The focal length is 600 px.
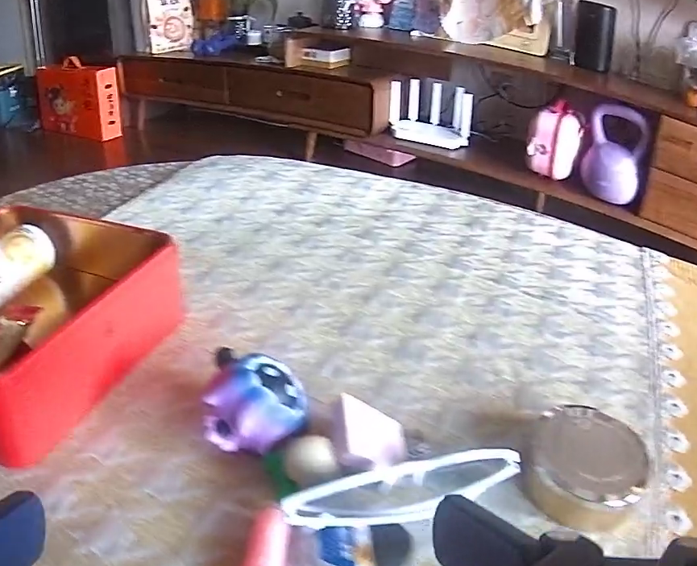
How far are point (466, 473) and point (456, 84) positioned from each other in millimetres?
1755

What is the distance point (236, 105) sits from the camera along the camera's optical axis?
2061 mm

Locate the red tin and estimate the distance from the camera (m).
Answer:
[62, 365], 0.301 m

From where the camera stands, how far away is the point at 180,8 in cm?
217.7

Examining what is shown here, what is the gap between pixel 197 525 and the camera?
271 millimetres

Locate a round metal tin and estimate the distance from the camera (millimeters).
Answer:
[590, 466], 293 millimeters

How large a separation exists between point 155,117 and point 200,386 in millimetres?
2351

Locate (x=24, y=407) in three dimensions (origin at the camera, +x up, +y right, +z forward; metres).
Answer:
(-0.063, -0.169, 0.277)

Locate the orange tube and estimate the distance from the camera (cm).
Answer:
(265,555), 24.5 cm

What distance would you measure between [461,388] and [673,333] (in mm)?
219

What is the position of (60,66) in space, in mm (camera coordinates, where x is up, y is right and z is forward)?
(990, -1204, 2297)

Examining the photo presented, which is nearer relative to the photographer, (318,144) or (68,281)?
(68,281)

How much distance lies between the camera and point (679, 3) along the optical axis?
1.468 meters

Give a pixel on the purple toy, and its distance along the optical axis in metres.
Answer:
(255, 406), 0.292 metres

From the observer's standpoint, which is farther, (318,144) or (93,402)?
(318,144)

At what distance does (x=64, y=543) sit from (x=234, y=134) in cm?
216.2

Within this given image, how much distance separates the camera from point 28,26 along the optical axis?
244.0 centimetres

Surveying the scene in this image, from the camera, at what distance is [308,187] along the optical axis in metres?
0.621

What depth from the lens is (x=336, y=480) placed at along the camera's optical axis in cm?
28.2

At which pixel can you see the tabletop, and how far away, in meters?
(416, 293), 0.471 meters

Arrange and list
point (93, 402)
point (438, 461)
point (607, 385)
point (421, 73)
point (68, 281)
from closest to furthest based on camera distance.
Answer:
point (438, 461) → point (93, 402) → point (607, 385) → point (68, 281) → point (421, 73)

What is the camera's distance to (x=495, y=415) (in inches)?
14.08
